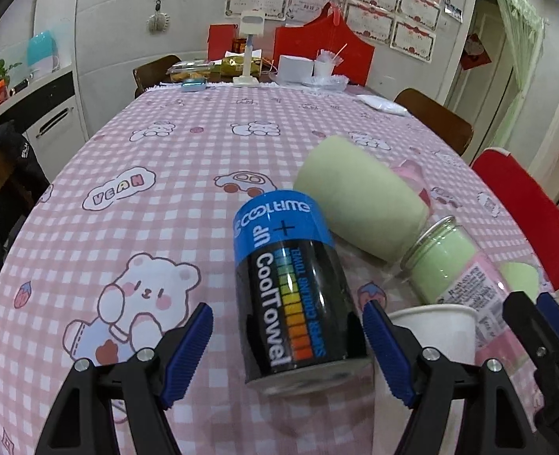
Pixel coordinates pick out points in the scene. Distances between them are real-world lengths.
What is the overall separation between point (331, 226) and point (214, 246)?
0.330 feet

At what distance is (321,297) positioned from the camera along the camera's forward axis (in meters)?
0.104

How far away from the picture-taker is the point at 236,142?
33.4cm

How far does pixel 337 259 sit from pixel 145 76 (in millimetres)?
776

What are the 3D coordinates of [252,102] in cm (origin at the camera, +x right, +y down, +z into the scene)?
(-6.1, -27.6, 48.3)

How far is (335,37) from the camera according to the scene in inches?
28.99

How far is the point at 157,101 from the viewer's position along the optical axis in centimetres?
46.6

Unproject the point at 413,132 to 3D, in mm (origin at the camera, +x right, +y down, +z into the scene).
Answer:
(341, -249, 524)

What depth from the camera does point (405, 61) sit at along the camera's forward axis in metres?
0.964

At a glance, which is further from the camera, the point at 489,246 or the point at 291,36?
the point at 291,36

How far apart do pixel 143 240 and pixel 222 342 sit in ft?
0.381

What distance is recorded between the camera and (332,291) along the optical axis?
108mm

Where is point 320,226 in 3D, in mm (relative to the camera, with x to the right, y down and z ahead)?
(24, -1, 141)

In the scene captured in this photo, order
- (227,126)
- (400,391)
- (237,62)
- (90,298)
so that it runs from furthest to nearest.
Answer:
1. (237,62)
2. (227,126)
3. (90,298)
4. (400,391)

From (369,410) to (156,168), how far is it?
32.5 centimetres

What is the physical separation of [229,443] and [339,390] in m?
0.078

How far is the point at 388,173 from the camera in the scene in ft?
0.589

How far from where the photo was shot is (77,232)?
0.186 m

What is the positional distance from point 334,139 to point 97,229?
0.239 metres

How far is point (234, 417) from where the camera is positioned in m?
0.110

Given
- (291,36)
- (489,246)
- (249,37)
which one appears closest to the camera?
(489,246)

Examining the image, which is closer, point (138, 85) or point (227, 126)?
point (227, 126)

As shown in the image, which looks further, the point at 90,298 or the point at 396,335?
the point at 90,298
